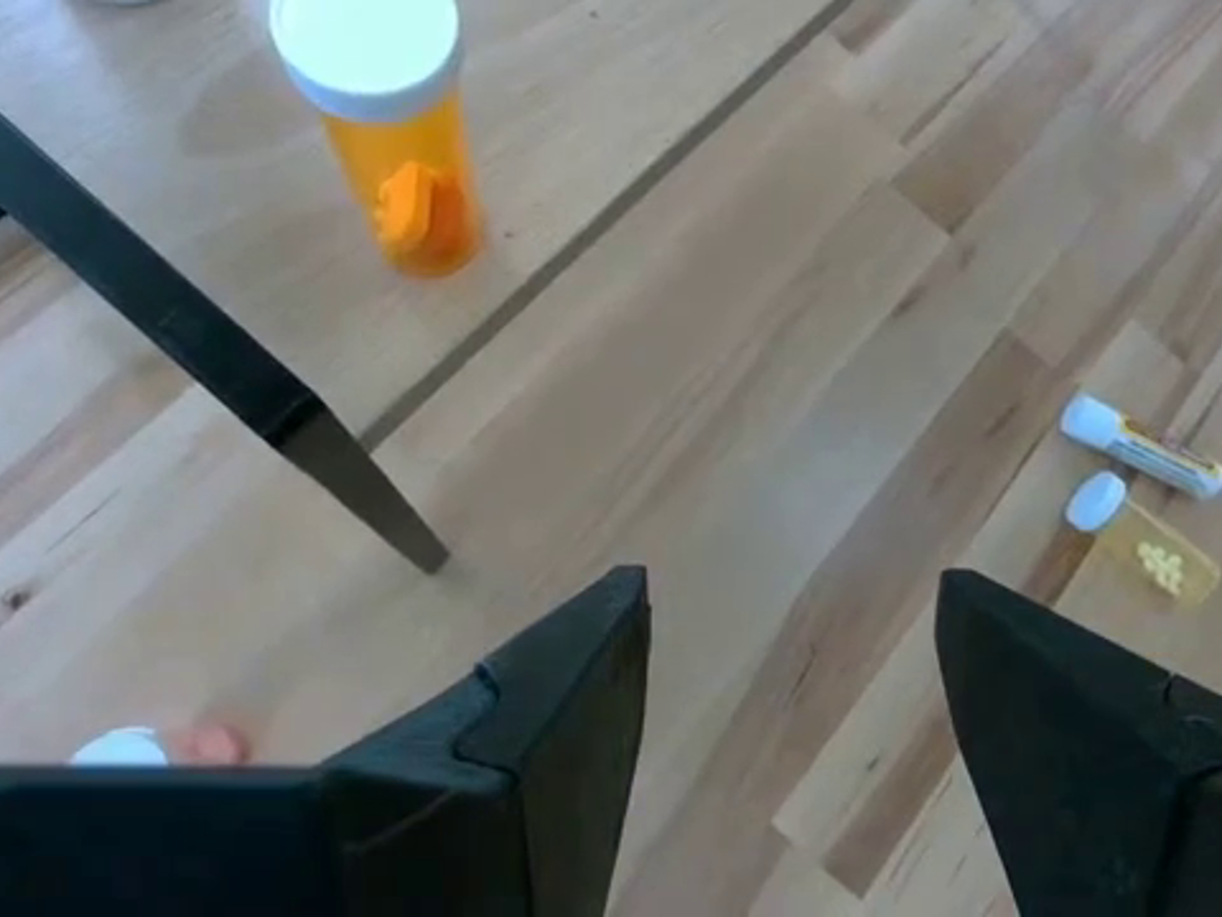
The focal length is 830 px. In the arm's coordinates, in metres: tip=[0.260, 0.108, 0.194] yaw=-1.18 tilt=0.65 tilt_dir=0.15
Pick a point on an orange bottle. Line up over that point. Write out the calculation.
Orange bottle: at (367, 49)
Spot straight below the gripper: (661, 668)
Error right in the picture ≈ -0.065 m
Error up in the picture ≈ 0.080 m
Picture right, in the arm's axes = (cos(yaw), sin(yaw)) = (cos(-1.18), sin(-1.18)) = (0.381, -0.925)
Picture up, in the arm's axes = (-sin(yaw), cos(yaw)) = (0.925, 0.381)
Move = error right × picture right + error up × picture up = -0.065 × (0.381, -0.925) + 0.080 × (0.925, 0.381) = (0.049, 0.091) m
New position = tip + move = (0.260, 0.108) + (0.049, 0.091) = (0.309, 0.199) m
Length of the move = √(0.049² + 0.091²) = 0.103 m
Lined up before moving (within 0.02 m)? 0.103 ≥ 0.02, so no
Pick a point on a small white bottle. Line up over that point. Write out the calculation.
Small white bottle: at (1098, 429)
Spot straight below the gripper: (661, 668)
Error right in the picture ≈ 0.186 m
Error up in the picture ≈ 0.103 m
Picture right, in the arm's axes = (cos(yaw), sin(yaw)) = (cos(-1.18), sin(-1.18)) = (0.381, -0.925)
Picture up, in the arm's axes = (-sin(yaw), cos(yaw)) = (0.925, 0.381)
Move = error right × picture right + error up × picture up = 0.186 × (0.381, -0.925) + 0.103 × (0.925, 0.381) = (0.166, -0.133) m
New position = tip + move = (0.260, 0.108) + (0.166, -0.133) = (0.426, -0.025) m
Length of the move = √(0.166² + (-0.133)²) = 0.213 m
Lined up before moving (within 0.02 m)? 0.213 ≥ 0.02, so no
